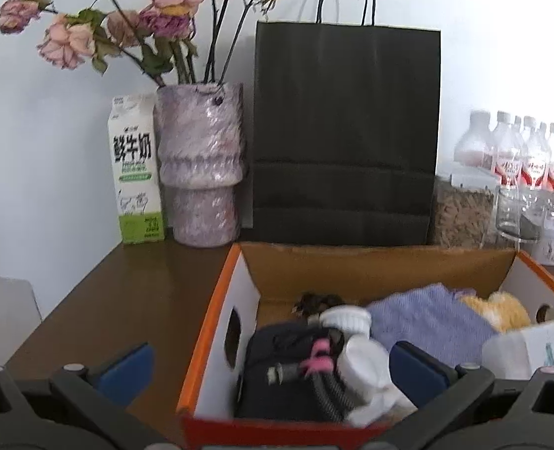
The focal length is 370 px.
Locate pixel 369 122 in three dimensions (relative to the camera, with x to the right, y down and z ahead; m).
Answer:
(0.124, -0.139, 0.478)

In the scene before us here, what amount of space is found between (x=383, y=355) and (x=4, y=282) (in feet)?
3.05

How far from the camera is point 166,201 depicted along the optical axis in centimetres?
57.5

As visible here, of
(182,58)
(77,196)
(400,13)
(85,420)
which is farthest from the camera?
(77,196)

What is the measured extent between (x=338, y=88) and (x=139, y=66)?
27.1 centimetres

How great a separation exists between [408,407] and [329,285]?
0.683 ft

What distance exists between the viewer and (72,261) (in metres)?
0.72

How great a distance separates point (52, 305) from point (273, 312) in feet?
2.20

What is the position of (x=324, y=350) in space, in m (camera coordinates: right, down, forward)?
(0.032, 0.084, 0.239)

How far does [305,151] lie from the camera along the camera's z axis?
500mm

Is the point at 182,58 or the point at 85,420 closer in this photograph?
the point at 85,420

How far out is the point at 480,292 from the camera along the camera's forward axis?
0.39 m

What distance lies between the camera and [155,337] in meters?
0.35

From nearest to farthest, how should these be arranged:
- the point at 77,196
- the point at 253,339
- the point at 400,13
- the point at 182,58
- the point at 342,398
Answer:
1. the point at 342,398
2. the point at 253,339
3. the point at 182,58
4. the point at 400,13
5. the point at 77,196

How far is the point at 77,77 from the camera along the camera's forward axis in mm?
583

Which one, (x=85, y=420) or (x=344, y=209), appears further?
(x=344, y=209)

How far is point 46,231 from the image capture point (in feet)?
2.29

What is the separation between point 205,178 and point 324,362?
1.118 feet

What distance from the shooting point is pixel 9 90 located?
594 millimetres

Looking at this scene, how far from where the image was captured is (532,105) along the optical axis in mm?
536

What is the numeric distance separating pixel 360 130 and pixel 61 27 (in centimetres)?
41.1

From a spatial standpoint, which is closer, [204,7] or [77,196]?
[204,7]

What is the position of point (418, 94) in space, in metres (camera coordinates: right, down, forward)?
(0.189, -0.177, 0.449)
